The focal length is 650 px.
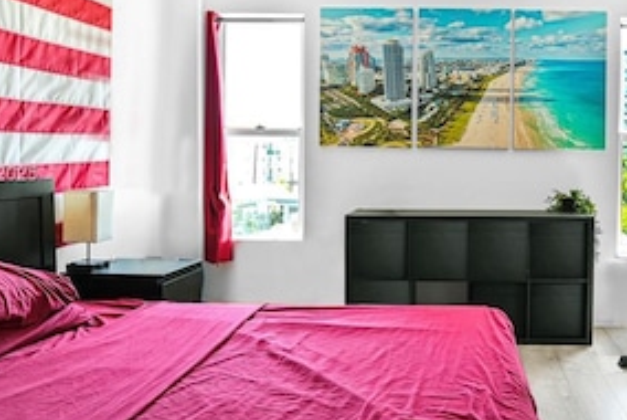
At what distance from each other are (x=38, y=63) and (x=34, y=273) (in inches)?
46.3

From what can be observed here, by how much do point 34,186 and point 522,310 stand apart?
2721 mm

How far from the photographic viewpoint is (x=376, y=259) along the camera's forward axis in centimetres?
416

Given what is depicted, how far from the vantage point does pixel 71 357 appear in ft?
6.94

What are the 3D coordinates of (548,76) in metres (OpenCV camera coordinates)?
(1.59, -0.91, 4.17)

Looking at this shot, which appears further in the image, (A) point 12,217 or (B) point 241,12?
(B) point 241,12

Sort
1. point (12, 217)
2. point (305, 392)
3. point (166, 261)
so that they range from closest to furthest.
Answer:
point (305, 392)
point (12, 217)
point (166, 261)

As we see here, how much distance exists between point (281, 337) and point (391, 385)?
24.0 inches

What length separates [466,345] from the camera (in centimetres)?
200

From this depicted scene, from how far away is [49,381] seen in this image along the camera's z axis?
1889mm

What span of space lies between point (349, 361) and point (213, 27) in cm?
321

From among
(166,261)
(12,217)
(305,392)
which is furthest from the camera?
(166,261)

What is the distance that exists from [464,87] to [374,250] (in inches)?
49.8

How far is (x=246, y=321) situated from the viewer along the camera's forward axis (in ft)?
7.98

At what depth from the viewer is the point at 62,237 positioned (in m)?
3.47

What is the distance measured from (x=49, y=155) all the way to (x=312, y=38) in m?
1.86

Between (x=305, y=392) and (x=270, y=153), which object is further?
(x=270, y=153)

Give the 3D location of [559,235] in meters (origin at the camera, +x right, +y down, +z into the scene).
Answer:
(1.55, 0.16, 3.90)

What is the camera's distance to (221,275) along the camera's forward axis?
15.6ft

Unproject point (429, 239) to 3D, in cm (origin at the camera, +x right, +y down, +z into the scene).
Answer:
(75, 19, 409)

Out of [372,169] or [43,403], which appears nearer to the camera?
[43,403]

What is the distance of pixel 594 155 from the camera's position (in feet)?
13.6

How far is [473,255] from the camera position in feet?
13.2
